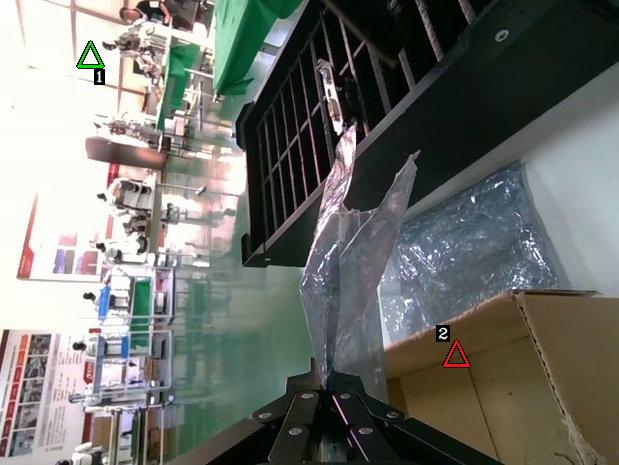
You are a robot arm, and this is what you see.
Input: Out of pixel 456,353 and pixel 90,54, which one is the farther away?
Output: pixel 90,54
